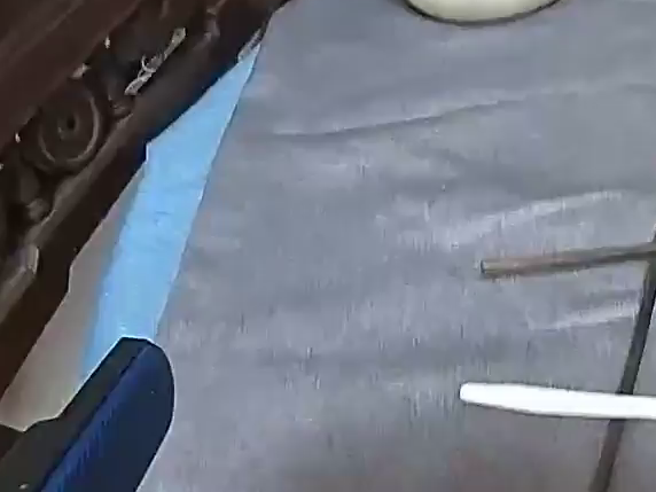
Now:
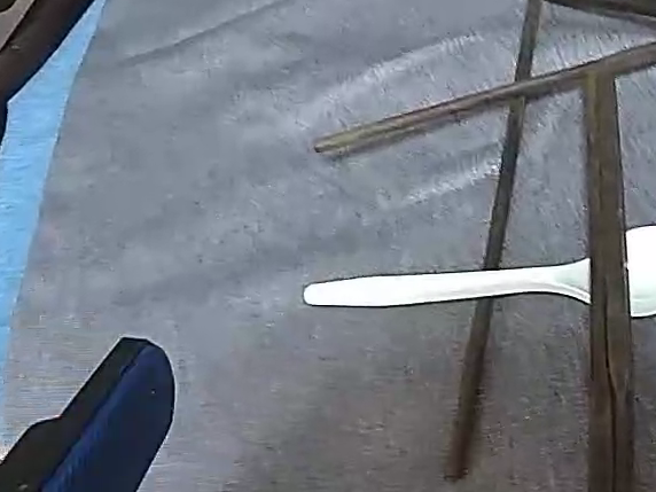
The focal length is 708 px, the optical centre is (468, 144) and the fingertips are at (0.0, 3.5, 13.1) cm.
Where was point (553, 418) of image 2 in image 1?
out of view
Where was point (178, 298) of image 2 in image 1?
[327, 372]
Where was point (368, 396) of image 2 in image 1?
[504, 484]
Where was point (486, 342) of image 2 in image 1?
[616, 453]
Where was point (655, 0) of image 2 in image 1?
out of view
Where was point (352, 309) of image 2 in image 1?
[502, 410]
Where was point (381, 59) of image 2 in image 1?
[534, 196]
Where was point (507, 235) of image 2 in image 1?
[640, 369]
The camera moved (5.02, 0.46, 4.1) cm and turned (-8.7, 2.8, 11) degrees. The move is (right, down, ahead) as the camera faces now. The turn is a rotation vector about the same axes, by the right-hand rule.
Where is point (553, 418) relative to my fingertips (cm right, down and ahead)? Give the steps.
Same point in image 1: out of view, so can't triangulate
Estimated depth ≈ 17.8 cm
Right of the camera ≈ 2.3 cm
Down from the camera ≈ 7.3 cm
From the fingertips = (right, down, depth) - fingertips = (2.3, 7.3, 17.8) - (0.0, 3.5, 13.1) = (2.3, 3.8, 4.7) cm
Is that point where the fingertips would close? no
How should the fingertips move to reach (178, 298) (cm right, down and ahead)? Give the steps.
Same point in image 1: (327, 372)
Lens distortion: too large to triangulate
Estimated depth ≈ 23.5 cm
Right of the camera ≈ -10.4 cm
Down from the camera ≈ 5.6 cm
From the fingertips = (right, down, depth) - fingertips = (-10.4, 5.6, 23.5) - (0.0, 3.5, 13.1) = (-10.4, 2.1, 10.4) cm
Is that point where the fingertips would close? no
